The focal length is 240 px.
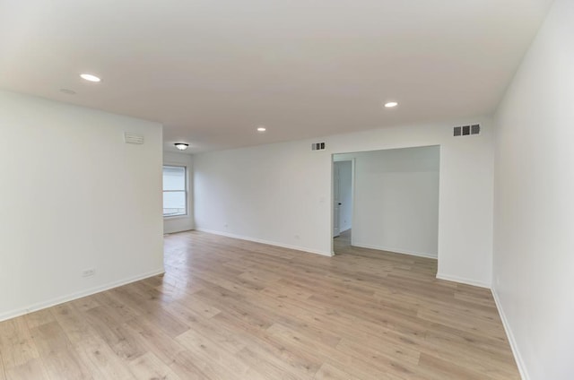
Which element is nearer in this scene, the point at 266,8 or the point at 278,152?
the point at 266,8

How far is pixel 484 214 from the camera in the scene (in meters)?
3.52

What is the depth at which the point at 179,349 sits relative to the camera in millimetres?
2203

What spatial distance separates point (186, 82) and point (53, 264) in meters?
2.84

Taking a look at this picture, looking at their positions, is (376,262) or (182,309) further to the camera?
(376,262)

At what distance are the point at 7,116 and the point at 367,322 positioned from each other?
4625 millimetres

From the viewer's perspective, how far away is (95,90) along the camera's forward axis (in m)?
2.64

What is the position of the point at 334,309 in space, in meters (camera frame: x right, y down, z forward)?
(0.58, 1.46, 2.94)

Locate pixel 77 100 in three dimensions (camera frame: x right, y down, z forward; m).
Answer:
(-2.60, -1.11, 2.99)

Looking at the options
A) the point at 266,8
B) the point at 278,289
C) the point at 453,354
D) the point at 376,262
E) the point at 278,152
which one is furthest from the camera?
the point at 278,152

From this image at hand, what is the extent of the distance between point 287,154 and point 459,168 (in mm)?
3411

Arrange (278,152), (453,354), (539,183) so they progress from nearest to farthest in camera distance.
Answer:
1. (539,183)
2. (453,354)
3. (278,152)

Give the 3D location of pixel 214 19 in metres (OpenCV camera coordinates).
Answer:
(-0.45, -1.07, 1.50)

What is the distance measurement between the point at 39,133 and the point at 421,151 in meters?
6.38

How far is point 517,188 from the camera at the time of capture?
219 cm

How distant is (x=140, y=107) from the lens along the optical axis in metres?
3.24

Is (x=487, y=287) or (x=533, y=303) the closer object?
(x=533, y=303)

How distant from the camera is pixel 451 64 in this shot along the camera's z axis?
6.74 feet

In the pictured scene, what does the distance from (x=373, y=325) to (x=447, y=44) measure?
267cm

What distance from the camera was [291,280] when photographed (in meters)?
3.85

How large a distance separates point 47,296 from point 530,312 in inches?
194

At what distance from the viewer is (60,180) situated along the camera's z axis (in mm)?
3061

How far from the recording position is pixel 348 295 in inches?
131
